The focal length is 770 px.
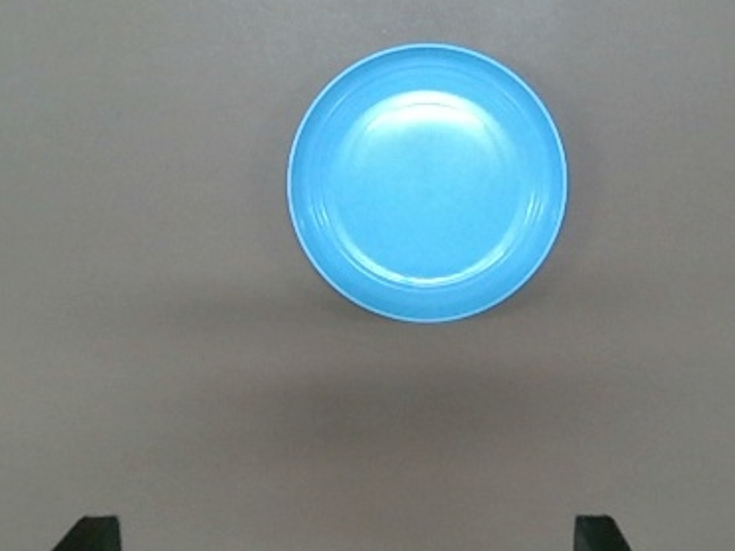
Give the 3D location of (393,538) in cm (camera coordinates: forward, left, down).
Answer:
(61.8, -2.1, 20.8)

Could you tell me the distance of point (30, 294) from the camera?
0.593 metres

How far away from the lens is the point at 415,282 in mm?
569

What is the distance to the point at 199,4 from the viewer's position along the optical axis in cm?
54.4

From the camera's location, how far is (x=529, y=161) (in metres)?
0.545

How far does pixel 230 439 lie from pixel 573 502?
0.898 ft

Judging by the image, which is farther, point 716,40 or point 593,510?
point 593,510

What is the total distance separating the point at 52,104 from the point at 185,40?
0.358 ft

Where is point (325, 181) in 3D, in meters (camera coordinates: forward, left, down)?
(0.557, 0.030, -0.068)

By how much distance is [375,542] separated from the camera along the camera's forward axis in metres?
0.620

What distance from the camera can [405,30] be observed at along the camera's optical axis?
0.541 m

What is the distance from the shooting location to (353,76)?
532 millimetres

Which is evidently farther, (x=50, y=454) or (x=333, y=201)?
(x=50, y=454)

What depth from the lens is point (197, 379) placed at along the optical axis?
1.969 feet

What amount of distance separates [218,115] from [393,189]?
138 mm

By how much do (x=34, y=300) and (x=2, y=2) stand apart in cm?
21.9

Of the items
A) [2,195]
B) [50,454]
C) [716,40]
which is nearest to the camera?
[716,40]

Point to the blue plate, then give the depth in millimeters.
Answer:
[428,183], 557 millimeters
